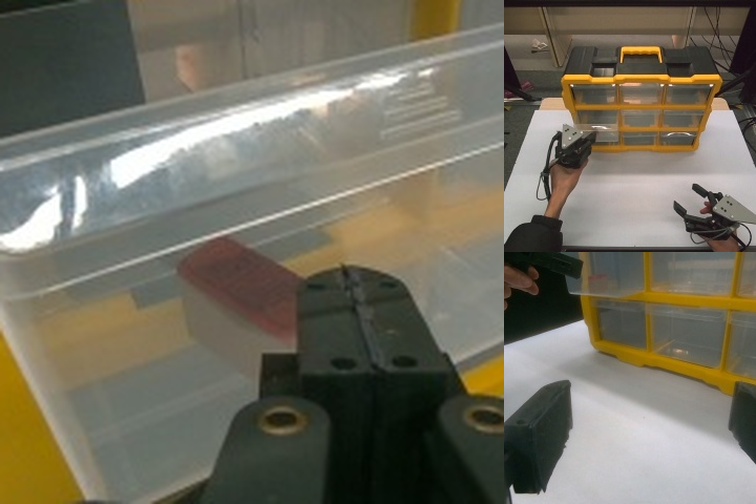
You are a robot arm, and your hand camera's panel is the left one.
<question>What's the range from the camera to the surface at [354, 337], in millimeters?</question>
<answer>89</answer>
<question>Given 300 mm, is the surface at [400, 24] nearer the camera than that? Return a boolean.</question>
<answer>True</answer>
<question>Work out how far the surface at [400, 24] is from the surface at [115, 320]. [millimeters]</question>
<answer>113</answer>
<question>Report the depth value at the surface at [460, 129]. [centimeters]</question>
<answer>9.1</answer>
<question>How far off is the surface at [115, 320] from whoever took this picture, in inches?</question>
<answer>3.9</answer>
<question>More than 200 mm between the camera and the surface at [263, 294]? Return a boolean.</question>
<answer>False</answer>
